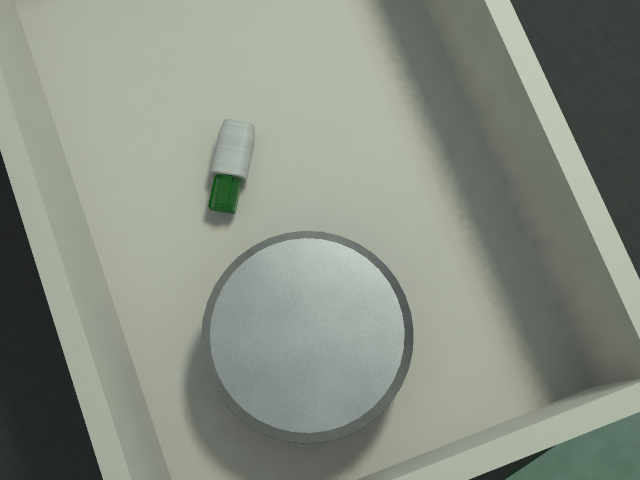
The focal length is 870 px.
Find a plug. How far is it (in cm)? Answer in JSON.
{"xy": [231, 164], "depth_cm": 38.0}
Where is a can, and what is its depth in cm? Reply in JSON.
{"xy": [307, 337], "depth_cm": 34.3}
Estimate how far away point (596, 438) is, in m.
1.227
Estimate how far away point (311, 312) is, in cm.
34.5
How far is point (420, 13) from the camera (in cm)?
41.1
